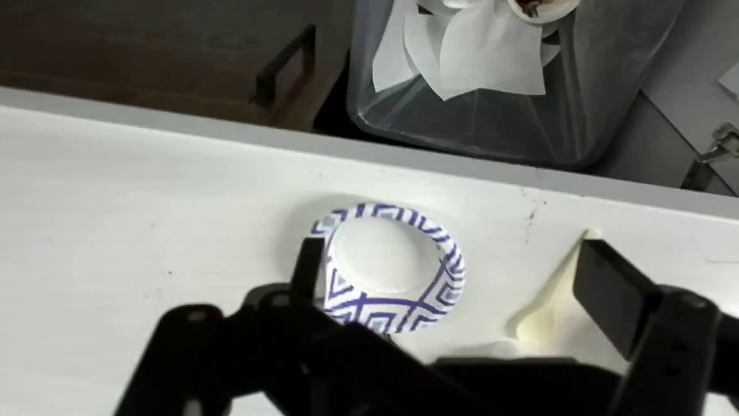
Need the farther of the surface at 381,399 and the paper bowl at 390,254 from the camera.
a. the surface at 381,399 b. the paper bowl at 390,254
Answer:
b
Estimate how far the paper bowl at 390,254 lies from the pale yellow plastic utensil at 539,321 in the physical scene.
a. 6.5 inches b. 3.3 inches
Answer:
a
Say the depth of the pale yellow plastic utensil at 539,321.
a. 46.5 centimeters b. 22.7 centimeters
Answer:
a
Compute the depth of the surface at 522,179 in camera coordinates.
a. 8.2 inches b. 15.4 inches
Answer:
b
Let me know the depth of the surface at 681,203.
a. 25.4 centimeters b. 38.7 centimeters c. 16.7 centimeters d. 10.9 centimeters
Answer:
b
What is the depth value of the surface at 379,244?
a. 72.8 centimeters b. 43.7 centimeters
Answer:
b
